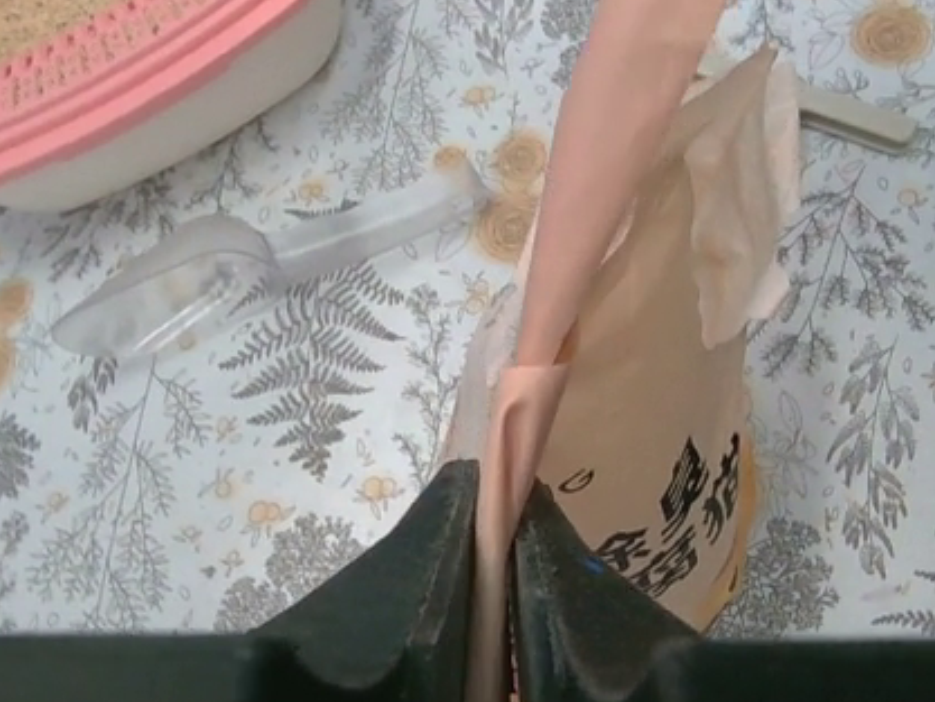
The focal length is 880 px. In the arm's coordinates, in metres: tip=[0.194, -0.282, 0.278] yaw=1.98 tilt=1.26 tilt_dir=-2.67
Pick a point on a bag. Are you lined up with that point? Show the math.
Bag: pixel (644, 460)
Where the gripper would land, going straight down: (610, 640)
Offset right in the picture ≈ 0.024 m
Offset up in the picture ≈ 0.016 m
Picture right, in the arm's axes = (cos(yaw), sin(yaw)) = (cos(1.98), sin(1.98)) = (-0.398, 0.917)
Picture up, in the arm's axes = (-sin(yaw), cos(yaw)) = (-0.917, -0.398)
Move = offset right × picture right + offset up × picture up = 0.024 × (-0.398, 0.917) + 0.016 × (-0.917, -0.398) = (-0.024, 0.016) m
Target = tip + move = (0.194, -0.282) + (-0.024, 0.016) = (0.170, -0.266) m
Distance to move = √((-0.024)² + 0.016²) = 0.029 m
Lined up (within 0.02 m)? 0.029 ≥ 0.02, so no
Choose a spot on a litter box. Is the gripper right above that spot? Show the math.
Litter box: pixel (93, 108)
Where the gripper would land, going straight down: (610, 640)
Offset right in the picture ≈ -0.238 m
Offset up in the picture ≈ 0.248 m
Picture right, in the arm's axes = (cos(yaw), sin(yaw)) = (cos(1.98), sin(1.98)) = (-0.398, 0.917)
Picture up, in the arm's axes = (-sin(yaw), cos(yaw)) = (-0.917, -0.398)
Move = offset right × picture right + offset up × picture up = -0.238 × (-0.398, 0.917) + 0.248 × (-0.917, -0.398) = (-0.133, -0.317) m
Target = tip + move = (0.194, -0.282) + (-0.133, -0.317) = (0.061, -0.599) m
Distance to move = √((-0.133)² + (-0.317)²) = 0.344 m
Lined up (within 0.02 m)? 0.344 ≥ 0.02, so no
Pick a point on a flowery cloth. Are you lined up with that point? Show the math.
Flowery cloth: pixel (3, 483)
Where the gripper would land, going straight down: (610, 640)
Offset right in the picture ≈ -0.323 m
Offset up in the picture ≈ 0.085 m
Picture right, in the arm's axes = (cos(yaw), sin(yaw)) = (cos(1.98), sin(1.98)) = (-0.398, 0.917)
Picture up, in the arm's axes = (-sin(yaw), cos(yaw)) = (-0.917, -0.398)
Move = offset right × picture right + offset up × picture up = -0.323 × (-0.398, 0.917) + 0.085 × (-0.917, -0.398) = (0.051, -0.330) m
Target = tip + move = (0.194, -0.282) + (0.051, -0.330) = (0.245, -0.612) m
Distance to move = √(0.051² + (-0.330)²) = 0.334 m
Lined up (within 0.02 m)? 0.334 ≥ 0.02, so no
